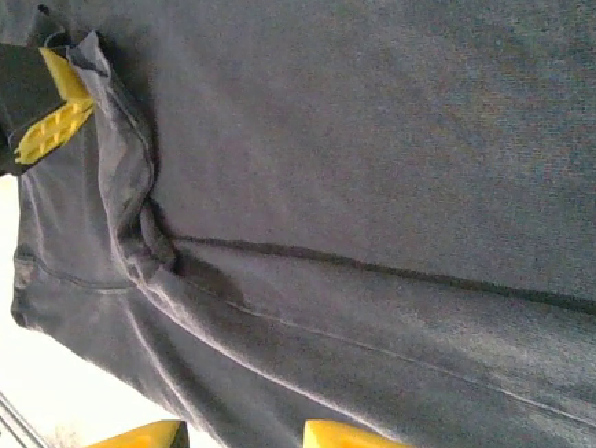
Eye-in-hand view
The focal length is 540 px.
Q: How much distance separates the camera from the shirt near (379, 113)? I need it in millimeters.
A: 183 millimeters
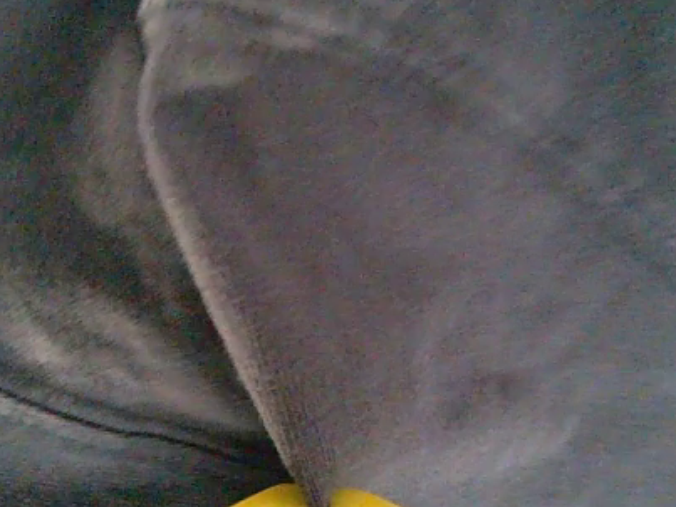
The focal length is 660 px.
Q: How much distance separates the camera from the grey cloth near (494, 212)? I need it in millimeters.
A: 135 millimeters
